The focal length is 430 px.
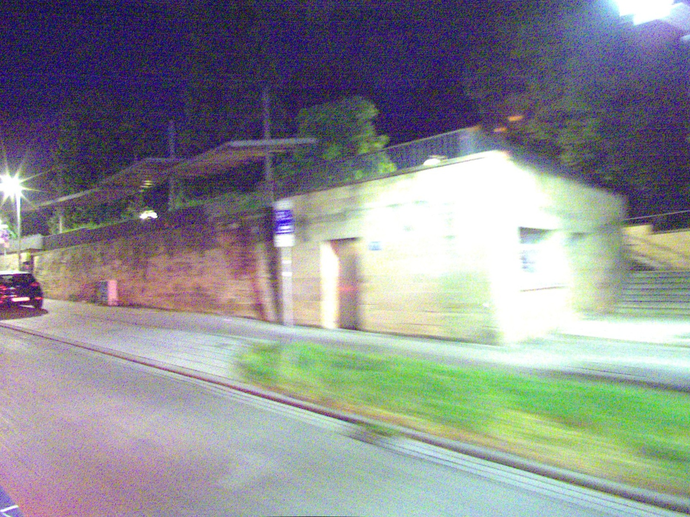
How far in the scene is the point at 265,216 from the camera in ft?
40.1

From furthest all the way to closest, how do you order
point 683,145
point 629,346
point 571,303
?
1. point 683,145
2. point 571,303
3. point 629,346

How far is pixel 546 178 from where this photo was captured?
10.3 metres

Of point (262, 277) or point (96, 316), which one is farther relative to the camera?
point (96, 316)

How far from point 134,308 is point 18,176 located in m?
41.1

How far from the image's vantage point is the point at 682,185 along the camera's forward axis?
801 inches

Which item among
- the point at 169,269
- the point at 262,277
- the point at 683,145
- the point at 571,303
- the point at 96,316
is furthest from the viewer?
the point at 683,145

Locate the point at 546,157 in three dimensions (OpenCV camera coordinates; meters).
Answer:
(5.61, -2.74, 12.45)

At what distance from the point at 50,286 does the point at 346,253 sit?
58.6 feet

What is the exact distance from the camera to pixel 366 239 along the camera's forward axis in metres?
9.95

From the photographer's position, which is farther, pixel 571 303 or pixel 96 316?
pixel 96 316

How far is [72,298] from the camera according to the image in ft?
61.7

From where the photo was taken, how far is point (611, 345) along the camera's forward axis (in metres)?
8.03

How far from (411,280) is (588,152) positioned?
46.6 feet

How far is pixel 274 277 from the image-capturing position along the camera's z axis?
11.8 metres

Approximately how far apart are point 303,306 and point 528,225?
5.52 metres

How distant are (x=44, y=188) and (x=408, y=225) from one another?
165ft

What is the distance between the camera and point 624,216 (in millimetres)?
14253

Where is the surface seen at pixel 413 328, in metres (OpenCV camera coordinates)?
(1.43, 1.43, 9.20)

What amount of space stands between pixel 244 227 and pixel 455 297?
6.77 metres

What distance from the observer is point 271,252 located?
11.9 metres

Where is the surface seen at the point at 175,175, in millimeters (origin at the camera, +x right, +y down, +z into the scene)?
(-7796, -3733, 19254)

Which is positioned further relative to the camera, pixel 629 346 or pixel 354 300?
pixel 354 300
